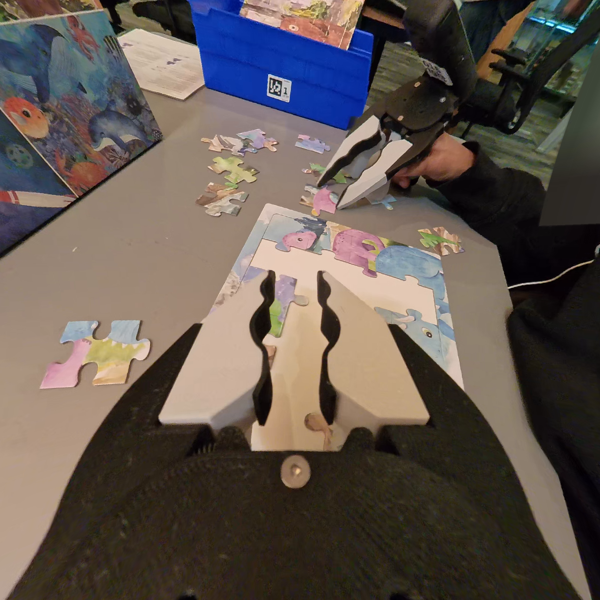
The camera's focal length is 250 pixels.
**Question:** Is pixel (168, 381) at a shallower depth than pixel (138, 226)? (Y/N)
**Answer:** Y

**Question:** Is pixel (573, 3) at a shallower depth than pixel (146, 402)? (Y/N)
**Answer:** N

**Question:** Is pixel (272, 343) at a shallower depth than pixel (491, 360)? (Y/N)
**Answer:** Y

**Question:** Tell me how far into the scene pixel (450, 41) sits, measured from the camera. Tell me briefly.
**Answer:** Estimated at 21.9 cm.

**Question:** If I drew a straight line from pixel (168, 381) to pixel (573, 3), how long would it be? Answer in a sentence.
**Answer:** It comes to 599.7 cm.

